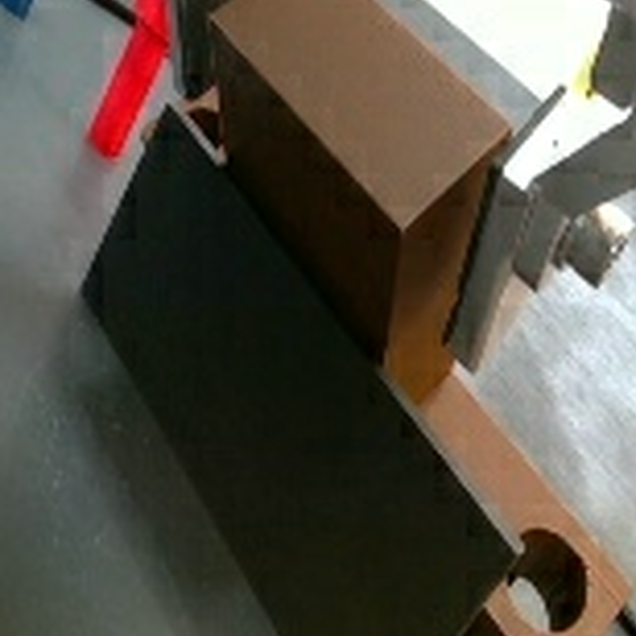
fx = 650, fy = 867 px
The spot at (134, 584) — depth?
125 mm
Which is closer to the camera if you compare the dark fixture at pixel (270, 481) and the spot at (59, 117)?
the dark fixture at pixel (270, 481)
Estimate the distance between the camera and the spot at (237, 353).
155 mm
